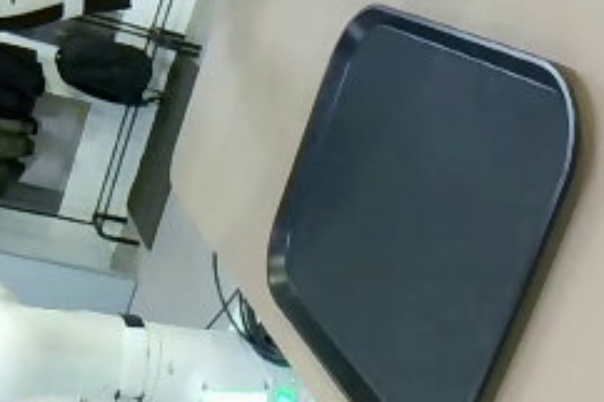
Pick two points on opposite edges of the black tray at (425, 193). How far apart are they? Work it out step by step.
Physical size ≈ 26.5 cm
Opposite edges: (348, 395), (481, 40)
Apparent size = √((481 - 348)² + (395 - 40)²) = 379 px
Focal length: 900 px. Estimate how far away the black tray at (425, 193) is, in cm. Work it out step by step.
Depth = focal length · physical size / apparent size = 900 · 26.5 / 379 = 62.9 cm
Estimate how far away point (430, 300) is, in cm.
58.6
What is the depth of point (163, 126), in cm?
446.0
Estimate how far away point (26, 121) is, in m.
4.090
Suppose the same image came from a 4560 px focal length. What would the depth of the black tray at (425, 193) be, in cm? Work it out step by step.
Depth = focal length · physical size / apparent size = 4560 · 26.5 / 379 = 318.8 cm
